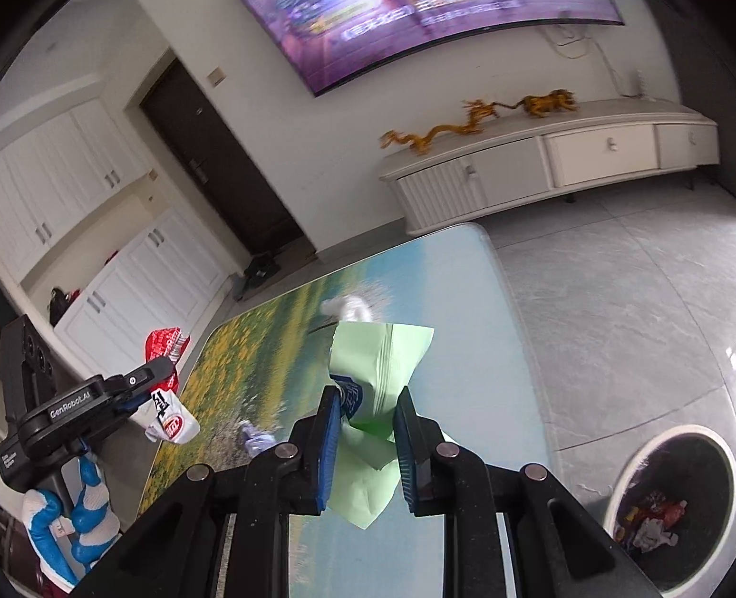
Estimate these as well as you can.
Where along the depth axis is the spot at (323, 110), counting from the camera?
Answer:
about 1.109m
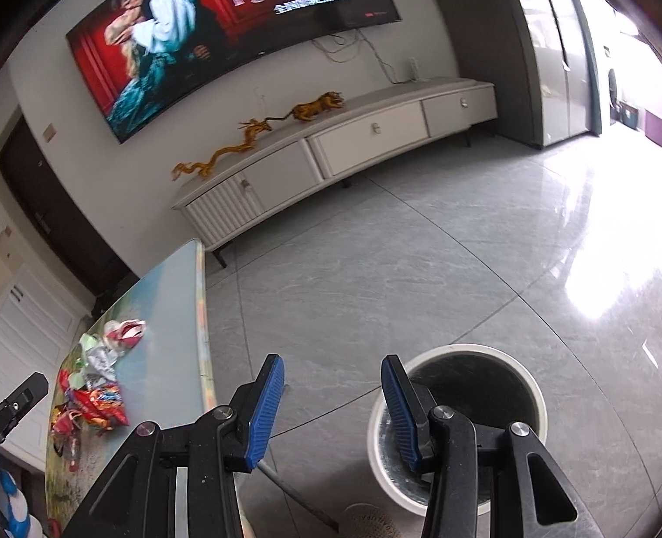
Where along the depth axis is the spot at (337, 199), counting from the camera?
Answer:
about 1.304m
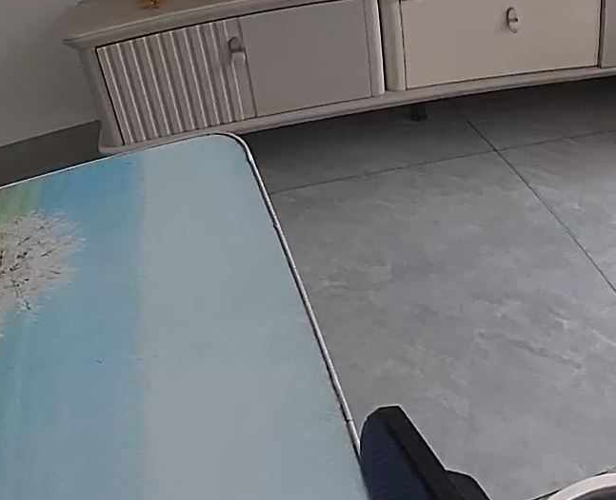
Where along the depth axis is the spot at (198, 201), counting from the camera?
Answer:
about 0.415m
